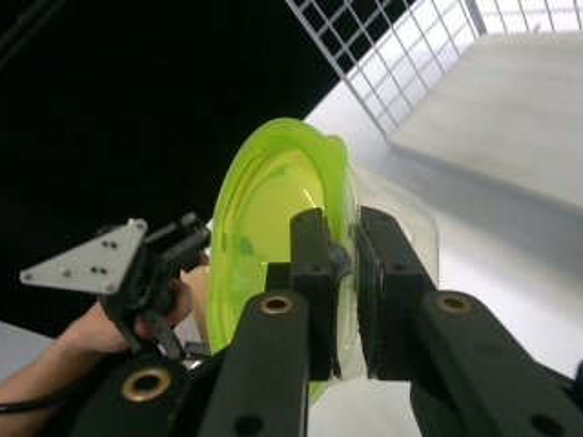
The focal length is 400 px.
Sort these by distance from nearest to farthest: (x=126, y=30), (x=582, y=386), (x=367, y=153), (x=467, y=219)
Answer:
(x=582, y=386) → (x=467, y=219) → (x=367, y=153) → (x=126, y=30)

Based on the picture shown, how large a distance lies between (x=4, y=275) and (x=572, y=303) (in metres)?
1.367

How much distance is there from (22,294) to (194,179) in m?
0.611

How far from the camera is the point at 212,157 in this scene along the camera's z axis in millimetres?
1220

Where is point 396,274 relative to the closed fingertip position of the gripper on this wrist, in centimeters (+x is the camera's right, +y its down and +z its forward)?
(0.7, 0.4, -3.7)

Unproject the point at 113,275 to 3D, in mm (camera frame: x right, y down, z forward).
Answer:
(-135, 44, 305)

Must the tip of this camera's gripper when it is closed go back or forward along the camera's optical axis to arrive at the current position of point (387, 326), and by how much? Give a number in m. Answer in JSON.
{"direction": "back", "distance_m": 0.035}

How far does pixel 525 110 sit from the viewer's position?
30.5cm

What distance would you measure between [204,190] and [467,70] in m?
0.982

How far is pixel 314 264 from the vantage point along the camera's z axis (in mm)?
81

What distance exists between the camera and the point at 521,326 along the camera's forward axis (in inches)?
9.11

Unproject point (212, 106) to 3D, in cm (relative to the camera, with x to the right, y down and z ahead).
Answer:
(-23.0, -32.7, 116.1)

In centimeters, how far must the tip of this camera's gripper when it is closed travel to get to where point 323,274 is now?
3.6

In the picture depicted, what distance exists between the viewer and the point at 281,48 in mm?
1156

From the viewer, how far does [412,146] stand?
36.6cm

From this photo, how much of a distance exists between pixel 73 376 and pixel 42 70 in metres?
0.844

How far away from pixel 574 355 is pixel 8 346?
1342 mm

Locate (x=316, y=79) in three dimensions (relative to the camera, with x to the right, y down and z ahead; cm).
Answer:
(7.7, -43.0, 121.6)

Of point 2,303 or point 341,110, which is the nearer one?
point 341,110

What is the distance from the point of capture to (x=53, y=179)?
1.095m

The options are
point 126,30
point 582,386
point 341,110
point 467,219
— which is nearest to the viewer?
point 582,386

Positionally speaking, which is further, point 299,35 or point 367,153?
point 299,35

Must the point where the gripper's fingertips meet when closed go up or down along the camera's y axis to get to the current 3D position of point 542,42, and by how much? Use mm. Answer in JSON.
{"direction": "up", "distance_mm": 160}

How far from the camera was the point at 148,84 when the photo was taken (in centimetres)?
108.0

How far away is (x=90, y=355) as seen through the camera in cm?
42.7

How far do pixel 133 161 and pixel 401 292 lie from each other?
1.187 metres
